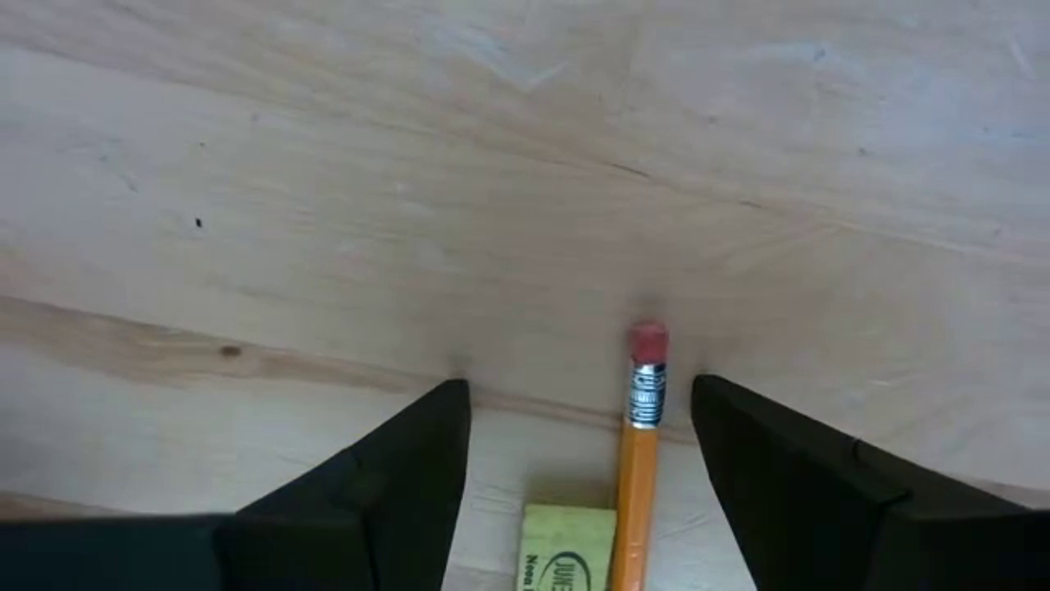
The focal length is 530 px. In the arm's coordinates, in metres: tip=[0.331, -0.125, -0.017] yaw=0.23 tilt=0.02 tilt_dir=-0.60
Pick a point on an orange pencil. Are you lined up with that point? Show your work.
Orange pencil: pixel (639, 468)
Spot straight below the gripper: (578, 394)
Offset right in the picture ≈ 0.012 m
Offset up in the picture ≈ -0.013 m
Picture right, in the arm's axes = (cos(yaw), sin(yaw)) = (cos(0.23), sin(0.23)) = (0.974, 0.228)
Picture up, in the arm's axes = (-sin(yaw), cos(yaw)) = (-0.228, 0.974)
Move = offset right × picture right + offset up × picture up = 0.012 × (0.974, 0.228) + (-0.013) × (-0.228, 0.974) = (0.015, -0.010) m
Goal = tip + move = (0.331, -0.125) + (0.015, -0.010) = (0.346, -0.135) m
Distance to move = √(0.015² + (-0.010)²) = 0.018 m
Lined up (within 0.02 m)? 0.018 < 0.02, so yes
